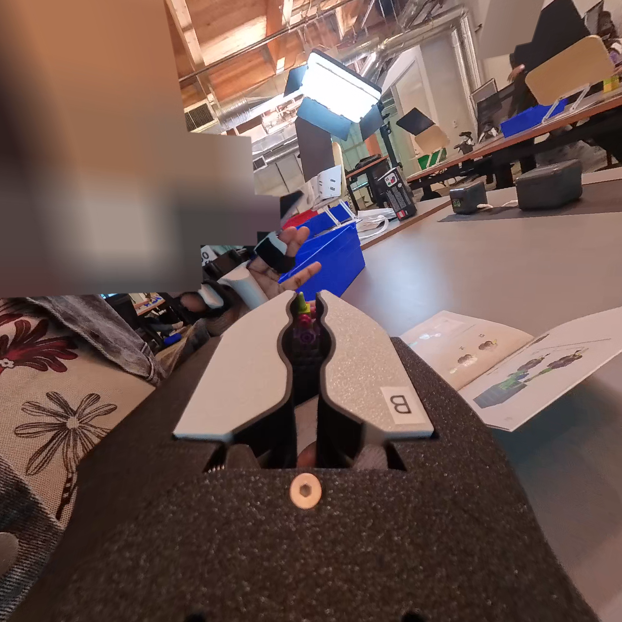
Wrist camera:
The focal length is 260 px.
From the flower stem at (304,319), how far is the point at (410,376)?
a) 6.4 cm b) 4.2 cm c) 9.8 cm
a
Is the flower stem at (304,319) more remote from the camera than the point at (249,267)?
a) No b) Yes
a
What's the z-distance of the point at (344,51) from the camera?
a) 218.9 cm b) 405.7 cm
b
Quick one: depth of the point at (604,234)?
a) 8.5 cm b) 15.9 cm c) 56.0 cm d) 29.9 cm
d
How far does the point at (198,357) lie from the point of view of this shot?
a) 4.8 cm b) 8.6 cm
b
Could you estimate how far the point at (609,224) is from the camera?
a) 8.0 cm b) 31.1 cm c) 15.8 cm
b
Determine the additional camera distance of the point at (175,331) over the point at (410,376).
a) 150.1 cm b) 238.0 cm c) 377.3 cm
c
